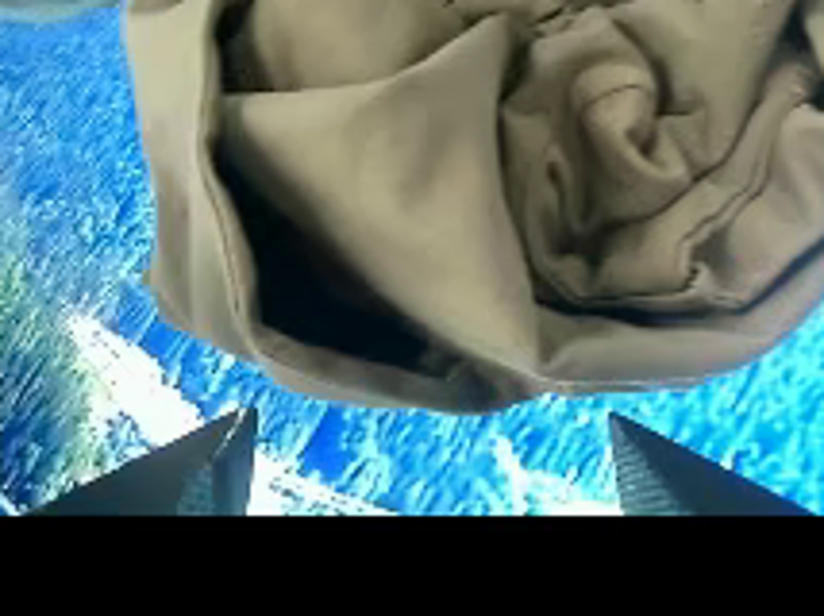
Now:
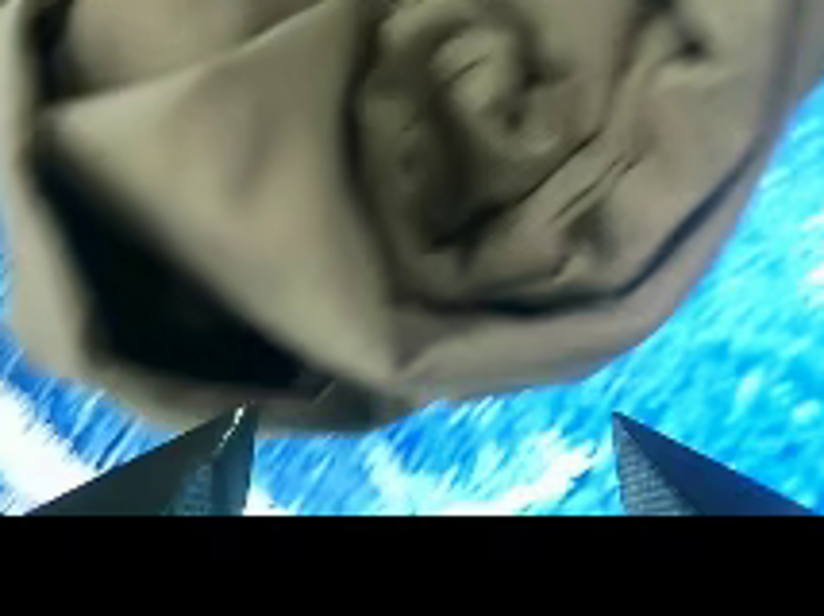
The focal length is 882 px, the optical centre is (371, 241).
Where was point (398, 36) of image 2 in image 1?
[545, 60]
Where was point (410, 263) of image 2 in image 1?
[542, 270]
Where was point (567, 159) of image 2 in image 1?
[693, 186]
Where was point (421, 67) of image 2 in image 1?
[563, 89]
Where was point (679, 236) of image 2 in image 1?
[796, 266]
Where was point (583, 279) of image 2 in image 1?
[707, 295]
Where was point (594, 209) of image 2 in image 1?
[718, 234]
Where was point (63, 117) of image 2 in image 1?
[241, 110]
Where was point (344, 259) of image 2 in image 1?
[500, 259]
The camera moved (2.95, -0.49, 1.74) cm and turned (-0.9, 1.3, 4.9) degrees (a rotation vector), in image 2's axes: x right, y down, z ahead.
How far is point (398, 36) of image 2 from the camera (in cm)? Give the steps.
In image 1: (545, 60)
Lens distortion: small
Without the rotation = (545, 60) rotated by (0.9, -1.3, -4.9) degrees = (508, 33)
Disparity in x = 508 - 398 = 110 px
Pixels from centre = 508 - 371 = 137 px
Depth = (focal length × move right - pixels from centre × move ahead) / disparity = (882 × 2.95 - 137 × 1.74) / 110 = (2601.9 - 238.38) / 110 = 2363.52 / 110 = 21.5 cm
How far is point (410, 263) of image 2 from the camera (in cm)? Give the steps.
In image 1: (542, 270)
Lens distortion: small
Without the rotation = (542, 270) rotated by (0.9, -1.3, -4.9) degrees = (523, 242)
Disparity in x = 523 - 410 = 113 px
Pixels from centre = 523 - 371 = 152 px
Depth = (focal length × move right - pixels from centre × move ahead) / disparity = (882 × 2.95 - 152 × 1.74) / 113 = (2601.9 - 264.48) / 113 = 2337.42 / 113 = 20.7 cm
